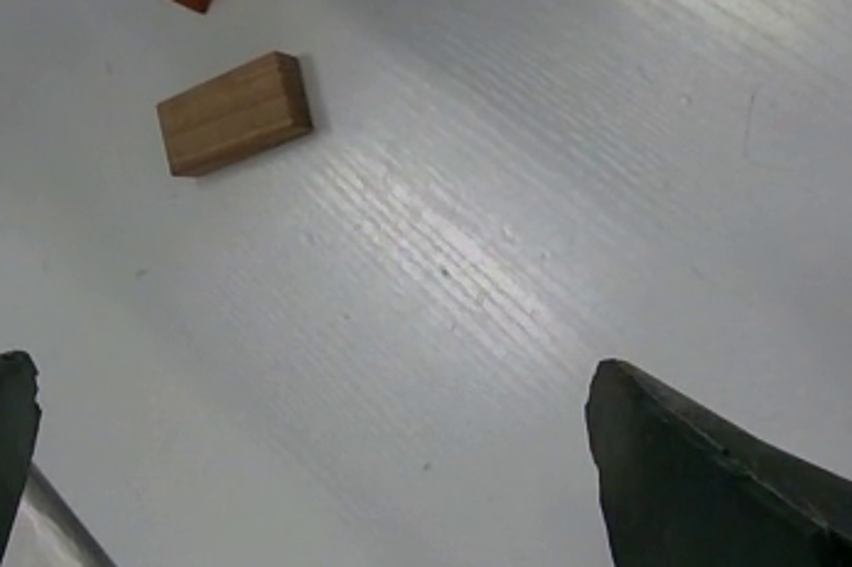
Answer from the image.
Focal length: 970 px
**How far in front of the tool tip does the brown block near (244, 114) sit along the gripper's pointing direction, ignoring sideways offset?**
About 18.6 cm.

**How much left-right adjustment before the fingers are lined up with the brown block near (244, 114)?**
Left by 3.3 cm.

